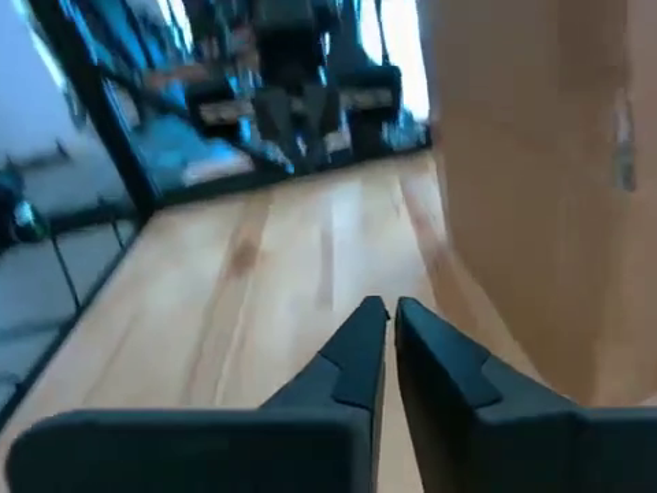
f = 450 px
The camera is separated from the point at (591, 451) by 0.03 meters.
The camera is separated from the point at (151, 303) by 0.48 meters.
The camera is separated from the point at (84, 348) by 0.44 meters.
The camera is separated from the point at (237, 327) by 0.41 meters.
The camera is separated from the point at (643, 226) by 0.17 meters.
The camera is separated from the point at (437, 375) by 0.07 meters.
